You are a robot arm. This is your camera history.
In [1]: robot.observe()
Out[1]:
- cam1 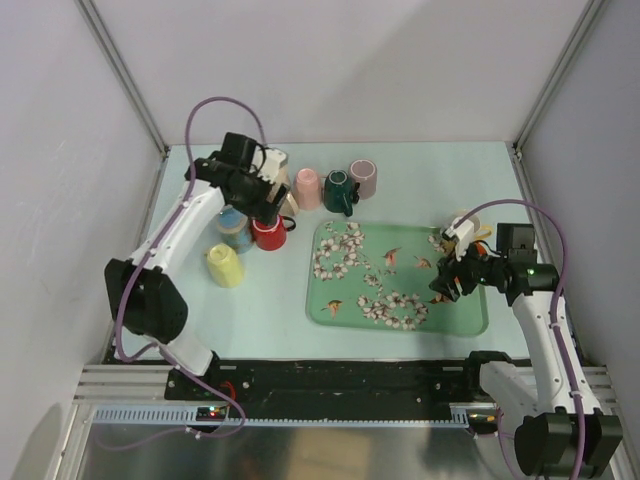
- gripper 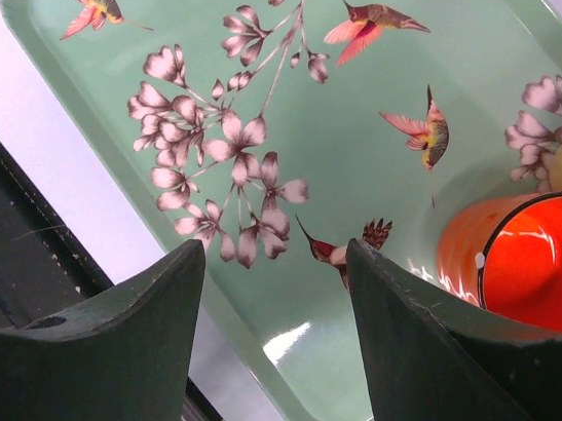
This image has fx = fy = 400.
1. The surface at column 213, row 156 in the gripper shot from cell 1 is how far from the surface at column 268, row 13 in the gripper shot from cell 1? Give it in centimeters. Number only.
11.2
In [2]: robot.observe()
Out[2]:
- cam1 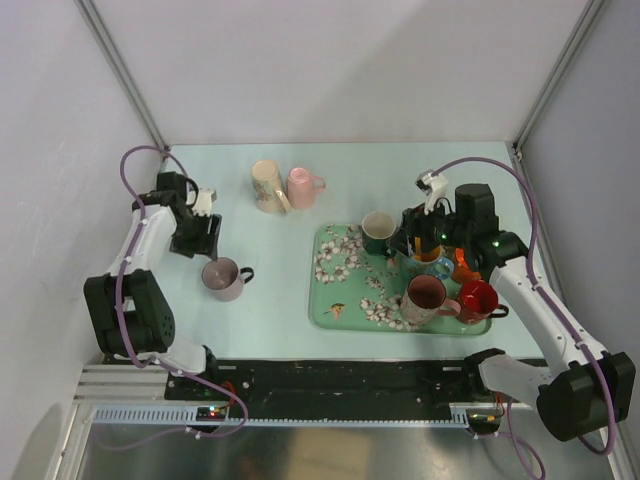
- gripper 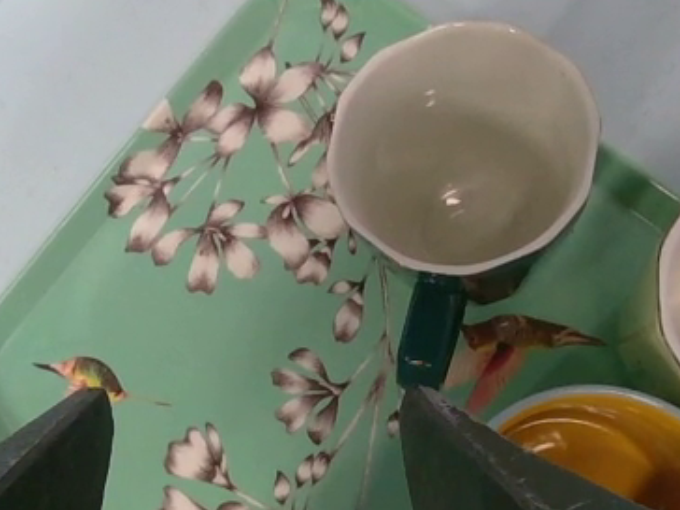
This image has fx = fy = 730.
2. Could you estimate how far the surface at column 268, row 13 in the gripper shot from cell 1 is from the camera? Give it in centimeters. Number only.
29.0
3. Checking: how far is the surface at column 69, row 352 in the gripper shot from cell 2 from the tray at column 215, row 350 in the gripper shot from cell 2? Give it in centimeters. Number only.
8.4
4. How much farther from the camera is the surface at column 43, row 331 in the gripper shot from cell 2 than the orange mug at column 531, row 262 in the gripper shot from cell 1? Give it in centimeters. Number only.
11.2
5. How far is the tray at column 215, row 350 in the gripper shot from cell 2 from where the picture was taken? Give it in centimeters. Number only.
35.8
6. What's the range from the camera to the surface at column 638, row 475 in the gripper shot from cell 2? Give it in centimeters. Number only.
29.4
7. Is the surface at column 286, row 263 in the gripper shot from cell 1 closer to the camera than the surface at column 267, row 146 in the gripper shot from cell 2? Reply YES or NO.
YES.
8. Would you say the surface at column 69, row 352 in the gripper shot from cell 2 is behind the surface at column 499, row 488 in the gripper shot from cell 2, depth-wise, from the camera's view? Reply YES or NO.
YES.
